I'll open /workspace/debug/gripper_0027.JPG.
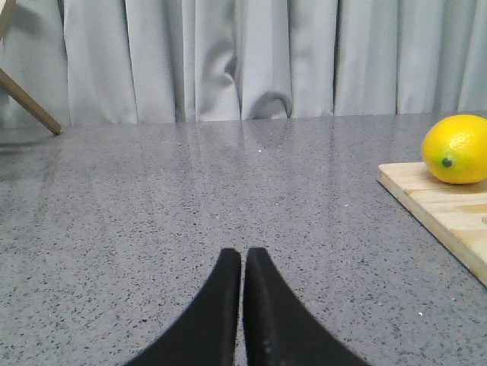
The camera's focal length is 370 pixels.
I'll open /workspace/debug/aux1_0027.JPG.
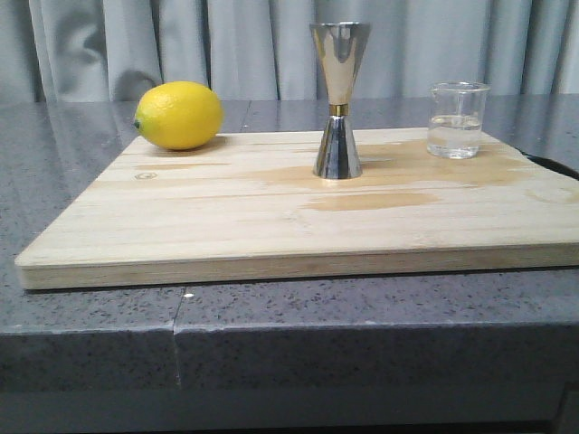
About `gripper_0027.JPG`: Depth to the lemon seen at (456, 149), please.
From where the picture was taken, the lemon seen at (456, 149) is about 327 millimetres away.
